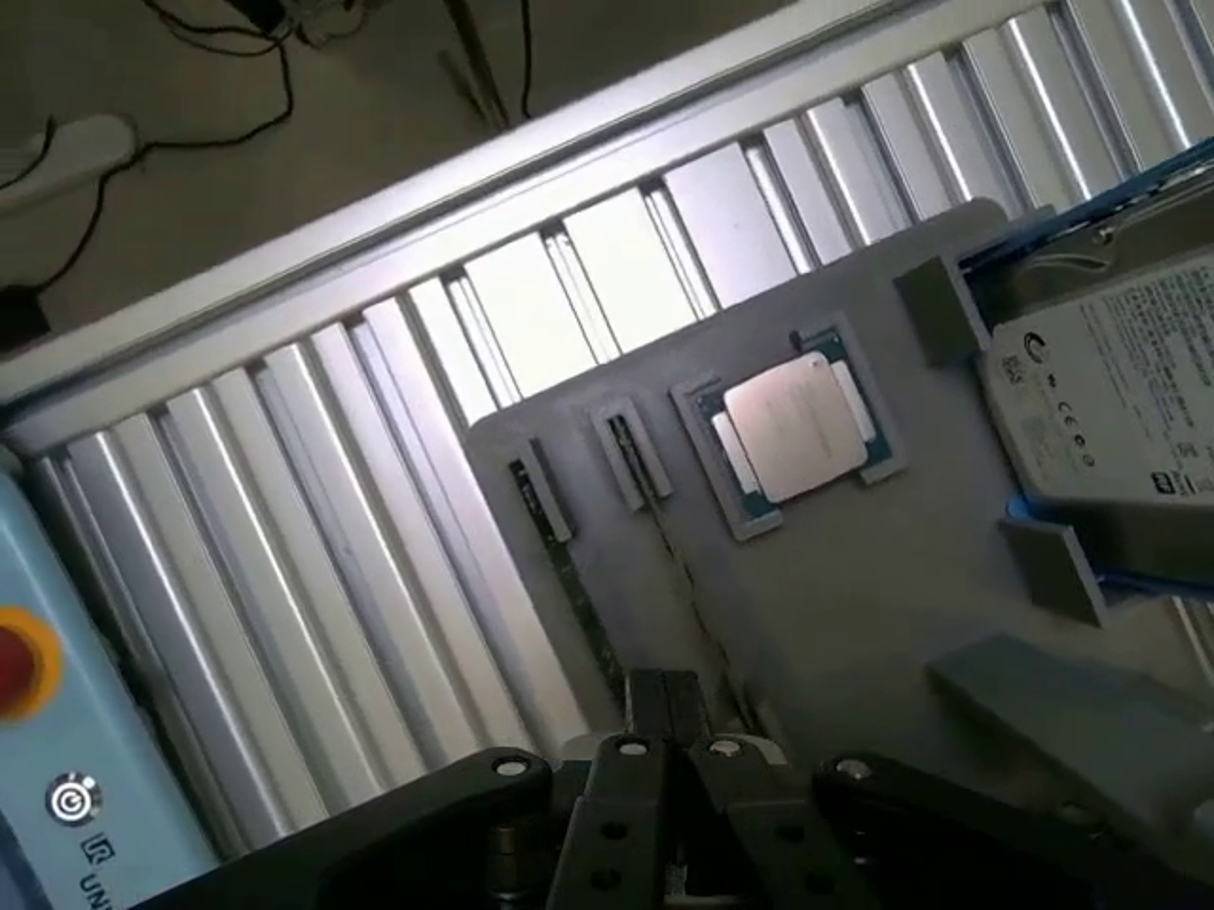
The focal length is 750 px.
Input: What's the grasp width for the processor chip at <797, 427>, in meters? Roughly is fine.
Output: 0.04
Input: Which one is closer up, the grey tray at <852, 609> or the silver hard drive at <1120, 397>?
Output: silver hard drive
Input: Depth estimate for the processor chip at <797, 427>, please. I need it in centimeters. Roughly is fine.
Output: 25
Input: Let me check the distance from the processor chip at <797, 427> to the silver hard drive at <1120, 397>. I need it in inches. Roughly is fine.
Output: 4
